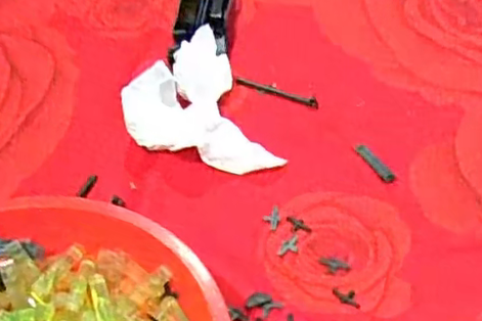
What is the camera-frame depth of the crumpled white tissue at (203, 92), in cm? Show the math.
Edges: (200, 26), (280, 167)
Actual size across the view ≈ 12.9 cm
Size in pixels = sqrt((280 - 200)^2 + (167 - 26)^2) = 162 px
Focal length ≈ 690 px
Distance from the camera = focal length * actual size / size in pixels = 690 * 12.9 / 162 = 54.9 cm
